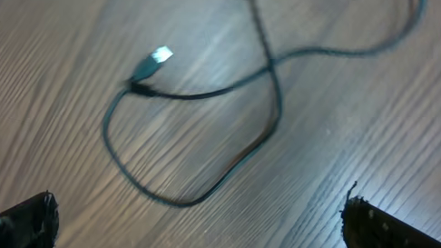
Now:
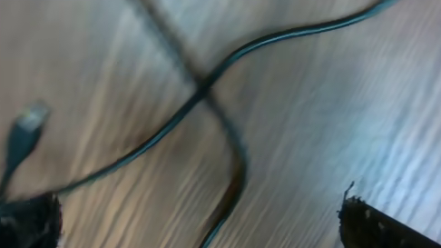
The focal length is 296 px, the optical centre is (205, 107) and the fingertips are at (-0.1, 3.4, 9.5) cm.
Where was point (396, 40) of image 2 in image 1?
[381, 73]
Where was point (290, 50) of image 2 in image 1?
[323, 61]
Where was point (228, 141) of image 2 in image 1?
[272, 101]
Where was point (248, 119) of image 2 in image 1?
[288, 92]
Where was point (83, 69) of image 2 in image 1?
[202, 36]
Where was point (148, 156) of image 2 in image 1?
[221, 99]
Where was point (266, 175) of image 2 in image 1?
[288, 131]
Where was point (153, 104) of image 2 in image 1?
[235, 69]
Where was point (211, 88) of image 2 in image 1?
[274, 66]
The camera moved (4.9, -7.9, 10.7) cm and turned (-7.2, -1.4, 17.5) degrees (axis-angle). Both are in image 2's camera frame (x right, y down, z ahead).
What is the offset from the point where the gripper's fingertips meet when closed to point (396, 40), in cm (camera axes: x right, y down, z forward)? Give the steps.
Same point in image 1: (381, 73)
Lens distortion: small
With the camera's turn undone = (381, 73) rotated by (7.2, 1.4, -17.5) degrees = (372, -21)
Parallax in y = -21 - 40 = -61 px
Pixels from centre = -21 - 107 = -128 px
Depth = (focal length · move down - pixels from centre · move ahead) / parallax = (296 · (-7.9) - (-128) · 10.7) / (-61) = (-2338.4 - (-1369.6)) / (-61) = -968.8 / (-61) = 15.9 cm
Right of the camera = (x - centre x) · depth / focal length = (396 - 205) · 15.9 / 296 = 10.3 cm
Down from the camera = (y - centre y) · depth / focal length = (40 - 107) · 15.9 / 296 = -3.6 cm
From the fingertips = (right, down, depth) - fingertips = (10.3, -3.6, 15.9) - (-0.1, 3.4, 9.5) = (10.4, -7.0, 6.4) cm
Between the fingers? no
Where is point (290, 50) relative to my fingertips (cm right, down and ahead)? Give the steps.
Same point in image 1: (323, 61)
Lens distortion: small
With the camera's turn undone = (323, 61) rotated by (7.2, 1.4, -17.5) degrees = (310, -15)
Parallax in y = -15 - 50 = -65 px
Pixels from centre = -15 - 107 = -122 px
Depth = (focal length · move down - pixels from centre · move ahead) / parallax = (296 · (-7.9) - (-122) · 10.7) / (-65) = (-2338.4 - (-1305.4)) / (-65) = -1033 / (-65) = 15.9 cm
Right of the camera = (x - centre x) · depth / focal length = (290 - 205) · 15.9 / 296 = 4.6 cm
Down from the camera = (y - centre y) · depth / focal length = (50 - 107) · 15.9 / 296 = -3.1 cm
From the fingertips = (right, down, depth) - fingertips = (4.6, -3.1, 15.9) - (-0.1, 3.4, 9.5) = (4.7, -6.5, 6.4) cm
Between the fingers? no
